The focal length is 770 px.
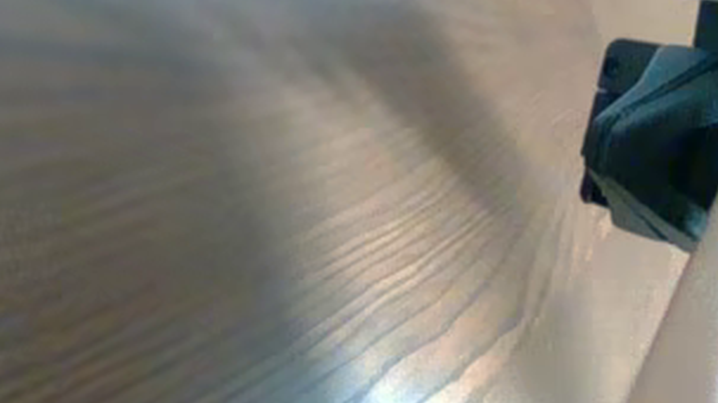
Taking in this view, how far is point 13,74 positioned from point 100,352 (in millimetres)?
88

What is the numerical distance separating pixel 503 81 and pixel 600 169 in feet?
1.31

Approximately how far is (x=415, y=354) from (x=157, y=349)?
0.544 ft

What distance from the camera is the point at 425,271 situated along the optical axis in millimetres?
414

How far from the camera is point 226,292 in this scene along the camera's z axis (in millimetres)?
284

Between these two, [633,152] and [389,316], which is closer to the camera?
[633,152]

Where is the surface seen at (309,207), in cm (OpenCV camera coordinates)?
(-2.2, 0.3, 34.3)

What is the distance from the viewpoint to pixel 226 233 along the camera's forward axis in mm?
294

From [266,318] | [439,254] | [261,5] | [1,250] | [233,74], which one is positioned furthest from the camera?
[439,254]

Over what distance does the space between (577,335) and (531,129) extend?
0.17 meters

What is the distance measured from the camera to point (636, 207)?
0.23 metres

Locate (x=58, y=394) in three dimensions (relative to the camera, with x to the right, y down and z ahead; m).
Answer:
(-0.085, 0.055, 0.216)

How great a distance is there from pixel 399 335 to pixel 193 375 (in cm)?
13.9

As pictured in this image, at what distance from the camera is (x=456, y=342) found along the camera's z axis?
42.4 centimetres

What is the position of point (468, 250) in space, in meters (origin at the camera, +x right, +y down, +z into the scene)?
(0.067, 0.030, 0.469)

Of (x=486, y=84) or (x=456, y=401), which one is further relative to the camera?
(x=486, y=84)

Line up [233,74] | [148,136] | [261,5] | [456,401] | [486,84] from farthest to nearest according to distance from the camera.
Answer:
[486,84] > [456,401] > [261,5] > [233,74] > [148,136]

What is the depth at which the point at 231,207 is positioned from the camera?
30.1 cm

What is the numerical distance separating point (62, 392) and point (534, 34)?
0.59m

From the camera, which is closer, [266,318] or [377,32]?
[266,318]

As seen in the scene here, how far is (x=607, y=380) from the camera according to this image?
627 mm

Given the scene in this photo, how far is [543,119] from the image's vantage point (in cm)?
67.3

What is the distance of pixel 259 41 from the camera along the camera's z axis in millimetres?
348
